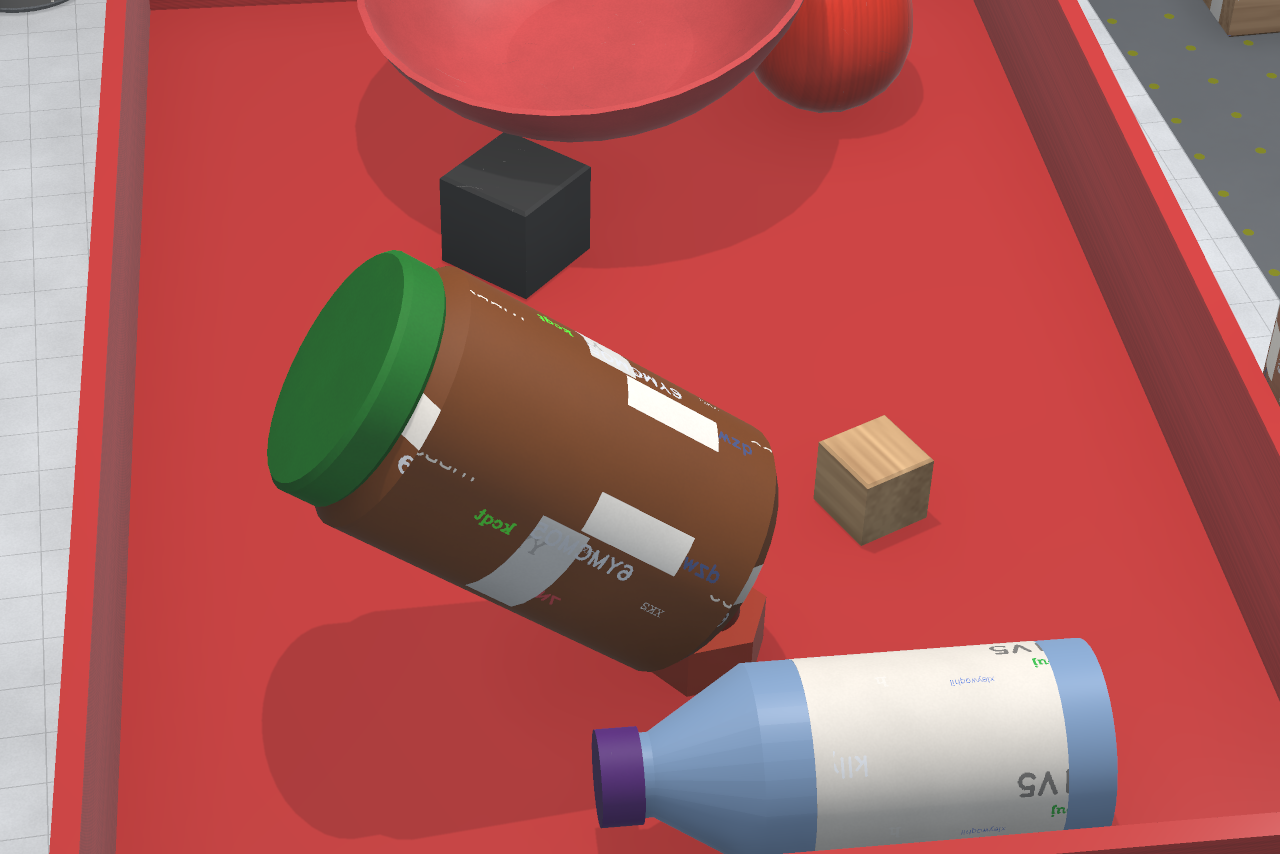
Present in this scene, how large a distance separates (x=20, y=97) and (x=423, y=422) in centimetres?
45.8

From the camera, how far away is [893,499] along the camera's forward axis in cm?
88.4

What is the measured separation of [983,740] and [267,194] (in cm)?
44.1

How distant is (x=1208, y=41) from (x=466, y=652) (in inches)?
64.27

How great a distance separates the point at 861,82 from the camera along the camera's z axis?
1064mm

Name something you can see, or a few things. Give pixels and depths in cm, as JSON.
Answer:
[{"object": "jar", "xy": [524, 462], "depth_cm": 73.5}, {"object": "bottle", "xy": [874, 751], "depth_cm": 74.0}]

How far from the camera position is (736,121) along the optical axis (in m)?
1.096

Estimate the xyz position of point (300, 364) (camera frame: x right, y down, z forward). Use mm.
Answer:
(-106, -20, 779)

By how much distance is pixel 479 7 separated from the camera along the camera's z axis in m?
1.072

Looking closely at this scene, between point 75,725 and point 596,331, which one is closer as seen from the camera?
point 75,725

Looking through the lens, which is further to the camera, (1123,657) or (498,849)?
(1123,657)

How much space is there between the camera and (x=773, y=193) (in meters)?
1.055

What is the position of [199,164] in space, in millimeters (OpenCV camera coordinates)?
(-187, -112, 1061)

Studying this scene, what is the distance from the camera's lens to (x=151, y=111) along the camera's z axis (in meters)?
1.091

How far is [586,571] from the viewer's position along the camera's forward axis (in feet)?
2.478

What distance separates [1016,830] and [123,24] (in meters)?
0.500

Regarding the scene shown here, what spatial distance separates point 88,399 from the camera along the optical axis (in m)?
0.831

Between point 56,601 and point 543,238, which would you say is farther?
point 543,238
